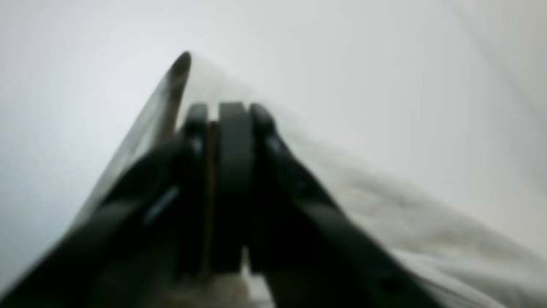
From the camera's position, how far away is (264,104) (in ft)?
0.669

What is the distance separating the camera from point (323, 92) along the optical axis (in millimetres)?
228

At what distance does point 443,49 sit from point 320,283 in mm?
271

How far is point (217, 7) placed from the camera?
21.1 cm

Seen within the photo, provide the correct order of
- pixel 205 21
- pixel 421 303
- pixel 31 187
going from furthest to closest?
pixel 205 21 > pixel 31 187 > pixel 421 303

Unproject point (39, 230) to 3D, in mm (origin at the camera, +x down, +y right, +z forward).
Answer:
(27, -83, 132)

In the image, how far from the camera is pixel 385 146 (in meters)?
0.238

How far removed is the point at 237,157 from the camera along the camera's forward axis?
0.098 metres

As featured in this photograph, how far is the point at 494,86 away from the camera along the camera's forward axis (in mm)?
321

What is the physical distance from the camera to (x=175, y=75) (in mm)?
184

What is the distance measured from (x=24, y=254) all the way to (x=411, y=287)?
0.123 metres

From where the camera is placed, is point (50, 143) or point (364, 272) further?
point (50, 143)

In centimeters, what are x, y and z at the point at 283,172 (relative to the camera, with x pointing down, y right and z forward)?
(0.4, 0.2, 9.3)

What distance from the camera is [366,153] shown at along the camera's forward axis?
228 mm

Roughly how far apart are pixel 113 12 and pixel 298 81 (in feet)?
0.331

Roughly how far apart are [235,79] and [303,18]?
0.230 feet

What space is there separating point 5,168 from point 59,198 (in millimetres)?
22

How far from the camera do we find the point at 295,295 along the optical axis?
86 mm

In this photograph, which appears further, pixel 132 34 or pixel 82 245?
pixel 132 34

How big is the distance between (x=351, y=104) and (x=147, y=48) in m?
0.118

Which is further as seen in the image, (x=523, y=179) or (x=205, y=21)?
(x=523, y=179)

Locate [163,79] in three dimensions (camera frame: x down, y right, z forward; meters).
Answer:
(-0.034, -0.051, 0.180)

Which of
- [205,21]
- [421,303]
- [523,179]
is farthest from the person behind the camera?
[523,179]
